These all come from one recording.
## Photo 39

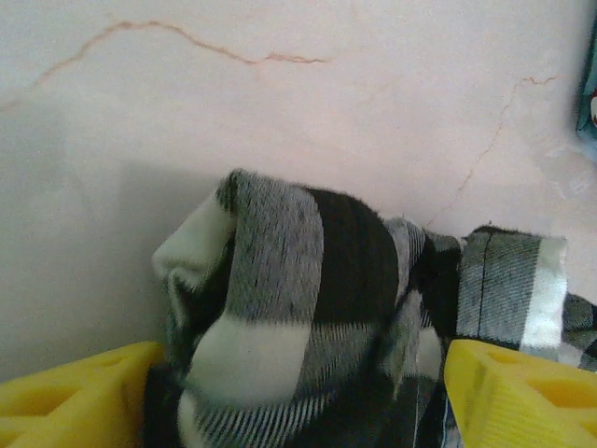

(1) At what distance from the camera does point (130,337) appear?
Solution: 4.0 inches
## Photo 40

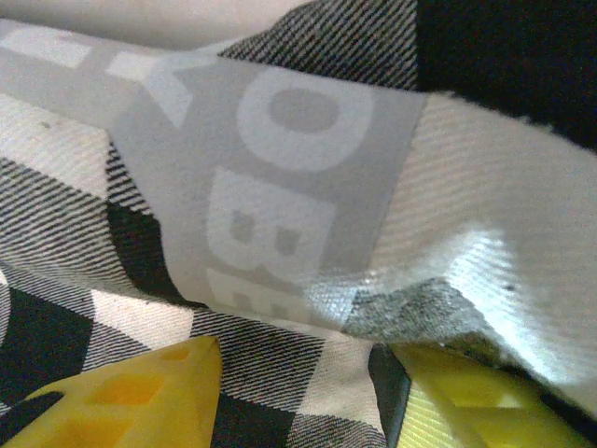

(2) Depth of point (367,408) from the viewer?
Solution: 4.0 inches
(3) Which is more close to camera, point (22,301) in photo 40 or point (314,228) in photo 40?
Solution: point (314,228) in photo 40
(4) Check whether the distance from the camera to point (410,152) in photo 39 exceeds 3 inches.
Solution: yes
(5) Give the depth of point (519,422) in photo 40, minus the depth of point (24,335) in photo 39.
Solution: -1.2 inches
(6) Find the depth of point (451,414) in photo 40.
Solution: 2.3 inches
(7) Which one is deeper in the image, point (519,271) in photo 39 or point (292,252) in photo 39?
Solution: point (519,271) in photo 39
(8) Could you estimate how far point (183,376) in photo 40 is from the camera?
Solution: 2.7 inches
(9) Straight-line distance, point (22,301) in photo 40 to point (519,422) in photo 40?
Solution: 5.4 inches
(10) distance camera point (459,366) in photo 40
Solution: 2.9 inches
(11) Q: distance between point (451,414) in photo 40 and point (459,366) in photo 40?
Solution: 0.7 inches
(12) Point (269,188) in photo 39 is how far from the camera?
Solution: 2.8 inches
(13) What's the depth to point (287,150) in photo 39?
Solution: 5.0 inches
